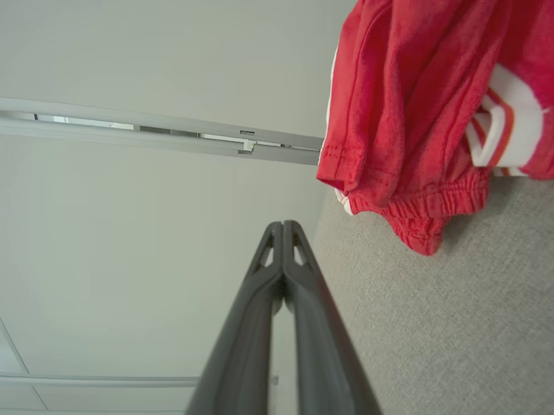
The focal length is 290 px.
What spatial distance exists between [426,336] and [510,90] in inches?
5.63

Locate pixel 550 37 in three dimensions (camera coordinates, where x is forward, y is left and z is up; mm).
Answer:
(101, -102, 64)

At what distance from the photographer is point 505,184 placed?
0.133 meters

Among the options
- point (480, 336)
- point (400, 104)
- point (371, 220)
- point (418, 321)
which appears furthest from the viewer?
point (371, 220)

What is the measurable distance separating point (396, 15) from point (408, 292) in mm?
163

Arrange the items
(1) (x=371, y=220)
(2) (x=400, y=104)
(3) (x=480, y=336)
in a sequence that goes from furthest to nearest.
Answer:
(1) (x=371, y=220) > (3) (x=480, y=336) > (2) (x=400, y=104)

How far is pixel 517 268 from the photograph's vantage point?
4.96 inches

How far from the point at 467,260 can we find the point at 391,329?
0.086m

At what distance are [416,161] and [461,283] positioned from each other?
7.8 cm

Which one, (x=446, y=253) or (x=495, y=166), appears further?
(x=446, y=253)

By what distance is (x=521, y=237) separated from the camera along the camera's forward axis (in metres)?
0.125

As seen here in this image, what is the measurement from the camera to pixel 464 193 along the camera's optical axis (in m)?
0.127

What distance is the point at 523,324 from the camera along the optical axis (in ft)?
0.402

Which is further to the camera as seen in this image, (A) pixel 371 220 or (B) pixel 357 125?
(A) pixel 371 220

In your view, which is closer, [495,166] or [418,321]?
[495,166]

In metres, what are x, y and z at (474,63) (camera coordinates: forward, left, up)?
(0.110, -0.078, 0.057)

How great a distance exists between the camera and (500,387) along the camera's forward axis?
131 millimetres

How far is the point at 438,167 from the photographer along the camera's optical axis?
121mm

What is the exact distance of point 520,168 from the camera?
107mm

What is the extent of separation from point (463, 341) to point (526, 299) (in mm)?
44

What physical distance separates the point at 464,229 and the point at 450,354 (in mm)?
72

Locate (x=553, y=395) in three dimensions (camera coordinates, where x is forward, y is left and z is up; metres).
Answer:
(0.110, -0.113, -0.077)

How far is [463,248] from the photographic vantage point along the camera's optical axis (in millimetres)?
154
